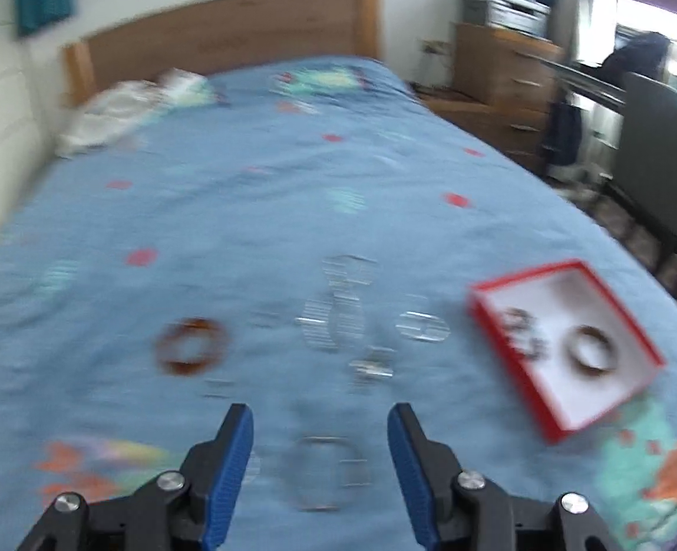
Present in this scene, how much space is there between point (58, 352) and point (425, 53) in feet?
6.917

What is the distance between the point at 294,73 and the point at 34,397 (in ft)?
4.554

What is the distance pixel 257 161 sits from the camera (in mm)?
772

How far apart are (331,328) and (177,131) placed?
0.952 metres

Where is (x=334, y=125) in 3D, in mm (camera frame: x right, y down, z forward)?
(-8, -425, 966)

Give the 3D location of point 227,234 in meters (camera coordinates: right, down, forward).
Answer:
(-0.173, -0.066, 0.545)

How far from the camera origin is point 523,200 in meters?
0.651

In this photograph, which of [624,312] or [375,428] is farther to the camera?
[624,312]

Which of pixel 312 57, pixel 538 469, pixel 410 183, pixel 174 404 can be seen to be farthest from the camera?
pixel 312 57

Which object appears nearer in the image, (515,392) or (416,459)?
(416,459)

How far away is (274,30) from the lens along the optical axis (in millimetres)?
1432

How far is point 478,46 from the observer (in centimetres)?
151.7

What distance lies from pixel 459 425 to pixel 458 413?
1.2 centimetres

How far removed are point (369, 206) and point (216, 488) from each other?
22.50 inches

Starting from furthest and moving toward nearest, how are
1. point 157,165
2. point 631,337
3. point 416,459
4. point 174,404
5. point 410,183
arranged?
1. point 157,165
2. point 410,183
3. point 631,337
4. point 174,404
5. point 416,459

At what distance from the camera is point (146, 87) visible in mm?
1179

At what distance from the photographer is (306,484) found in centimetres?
27.9

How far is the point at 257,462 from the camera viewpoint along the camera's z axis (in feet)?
0.953

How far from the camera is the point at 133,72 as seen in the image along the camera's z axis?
1346 millimetres

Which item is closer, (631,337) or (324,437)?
(324,437)

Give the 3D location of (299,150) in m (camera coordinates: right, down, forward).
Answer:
(-0.089, -0.298, 0.818)

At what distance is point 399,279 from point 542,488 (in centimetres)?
30.1

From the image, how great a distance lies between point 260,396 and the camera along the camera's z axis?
0.340 meters
